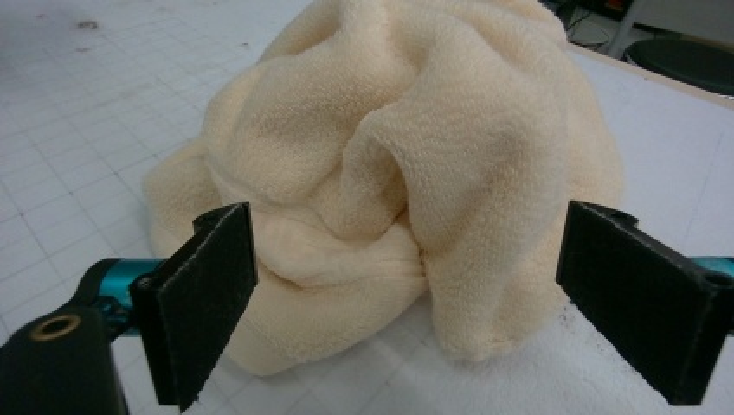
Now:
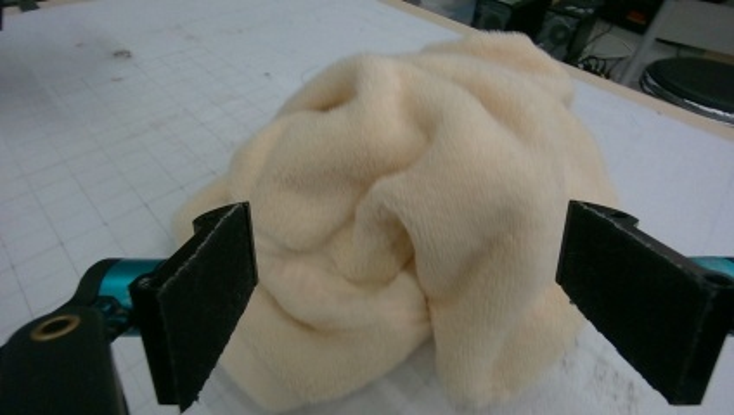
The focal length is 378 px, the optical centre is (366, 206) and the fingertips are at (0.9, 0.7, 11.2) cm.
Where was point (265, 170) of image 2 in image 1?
[242, 115]
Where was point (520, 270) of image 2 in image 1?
[523, 203]
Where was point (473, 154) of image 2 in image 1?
[470, 76]
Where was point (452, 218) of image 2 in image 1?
[449, 148]
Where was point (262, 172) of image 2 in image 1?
[239, 117]
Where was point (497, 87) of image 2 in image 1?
[491, 19]
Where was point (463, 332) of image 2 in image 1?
[461, 278]
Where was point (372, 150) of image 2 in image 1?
[358, 84]
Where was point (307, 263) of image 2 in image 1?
[291, 218]
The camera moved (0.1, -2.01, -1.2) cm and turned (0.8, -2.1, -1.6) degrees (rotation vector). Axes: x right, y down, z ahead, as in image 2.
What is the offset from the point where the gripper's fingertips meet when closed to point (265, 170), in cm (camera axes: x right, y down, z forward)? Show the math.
Match in image 1: (242, 115)
Lens distortion: small
Corrected for the turn = (242, 115) rotated by (-0.8, 2.1, 1.6) degrees = (260, 118)
Parallax in y = 118 - 170 = -52 px
Pixels from centre = 118 - 206 = -88 px
Depth = (focal length × move down - pixels from centre × move ahead) / parallax = (378 × (-2.01) - (-88) × (-1.2)) / (-52) = (-759.78 - 105.6) / (-52) = -865.38 / (-52) = 16.6 cm
Right of the camera = (x - centre x) × depth / focal length = (265 - 366) × 16.6 / 378 = -4.4 cm
Down from the camera = (y - centre y) × depth / focal length = (170 - 206) × 16.6 / 378 = -1.6 cm
Offset = (right, down, depth) - fingertips = (-4.4, -1.6, 16.6) - (0.9, 0.7, 11.2) = (-5.3, -2.3, 5.4) cm
Between the fingers? no
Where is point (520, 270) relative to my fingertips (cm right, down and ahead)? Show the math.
Match in image 1: (523, 203)
Lens distortion: small
Corrected for the turn = (523, 203) rotated by (-0.8, 2.1, 1.6) degrees = (539, 213)
Parallax in y = 213 - 270 = -57 px
Pixels from centre = 213 - 206 = 7 px
Depth = (focal length × move down - pixels from centre × move ahead) / parallax = (378 × (-2.01) - 7 × (-1.2)) / (-57) = (-759.78 - (-8.4)) / (-57) = -751.38 / (-57) = 13.2 cm
Right of the camera = (x - centre x) × depth / focal length = (520 - 366) × 13.2 / 378 = 5.4 cm
Down from the camera = (y - centre y) × depth / focal length = (270 - 206) × 13.2 / 378 = 2.2 cm
Offset = (right, down, depth) - fingertips = (5.4, 2.2, 13.2) - (0.9, 0.7, 11.2) = (4.5, 1.5, 2.0) cm
Between the fingers? no
